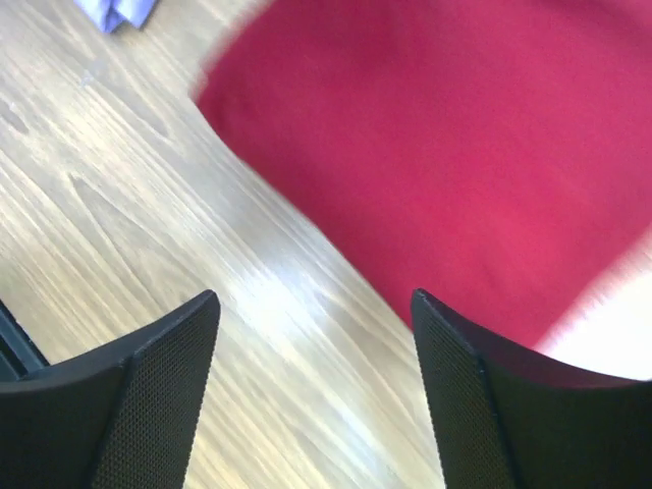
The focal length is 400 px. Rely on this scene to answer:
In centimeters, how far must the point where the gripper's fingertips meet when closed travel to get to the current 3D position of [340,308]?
10.3

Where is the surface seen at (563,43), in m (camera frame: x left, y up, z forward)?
(-0.131, 0.113, 0.220)

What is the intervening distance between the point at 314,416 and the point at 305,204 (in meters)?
0.13

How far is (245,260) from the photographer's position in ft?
0.86

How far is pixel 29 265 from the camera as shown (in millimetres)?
291

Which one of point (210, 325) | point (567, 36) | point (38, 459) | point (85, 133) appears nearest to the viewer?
point (38, 459)

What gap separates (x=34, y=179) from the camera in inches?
11.49

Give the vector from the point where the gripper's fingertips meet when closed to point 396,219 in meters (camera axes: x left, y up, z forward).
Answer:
(-0.047, 0.036, 0.090)

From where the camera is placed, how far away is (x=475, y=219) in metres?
0.23

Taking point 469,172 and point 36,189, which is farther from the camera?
point 36,189

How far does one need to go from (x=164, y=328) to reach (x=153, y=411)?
0.068 ft

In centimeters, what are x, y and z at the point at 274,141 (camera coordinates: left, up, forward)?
(3.5, 6.8, 25.9)

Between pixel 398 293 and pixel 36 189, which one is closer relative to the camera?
pixel 398 293

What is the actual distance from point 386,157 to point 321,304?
99 millimetres

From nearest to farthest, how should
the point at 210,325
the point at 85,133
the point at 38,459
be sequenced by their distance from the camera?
1. the point at 38,459
2. the point at 210,325
3. the point at 85,133

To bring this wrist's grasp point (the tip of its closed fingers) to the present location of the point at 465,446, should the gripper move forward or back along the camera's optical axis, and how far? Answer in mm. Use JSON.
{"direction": "back", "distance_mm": 56}

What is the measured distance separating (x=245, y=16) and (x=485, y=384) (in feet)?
0.90

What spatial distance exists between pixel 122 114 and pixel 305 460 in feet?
0.87

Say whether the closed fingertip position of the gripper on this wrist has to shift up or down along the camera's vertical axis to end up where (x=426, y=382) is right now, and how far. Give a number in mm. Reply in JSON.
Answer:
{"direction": "down", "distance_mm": 25}

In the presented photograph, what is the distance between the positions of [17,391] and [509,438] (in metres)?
0.08

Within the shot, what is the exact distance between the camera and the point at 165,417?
102 millimetres

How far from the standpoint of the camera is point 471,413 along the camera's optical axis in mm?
88

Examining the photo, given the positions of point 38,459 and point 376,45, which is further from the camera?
point 376,45

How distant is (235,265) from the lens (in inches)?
10.33

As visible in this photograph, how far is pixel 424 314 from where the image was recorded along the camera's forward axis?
0.429 ft

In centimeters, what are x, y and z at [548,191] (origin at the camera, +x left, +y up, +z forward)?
(-12.5, 3.2, 22.5)

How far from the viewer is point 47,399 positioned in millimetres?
61
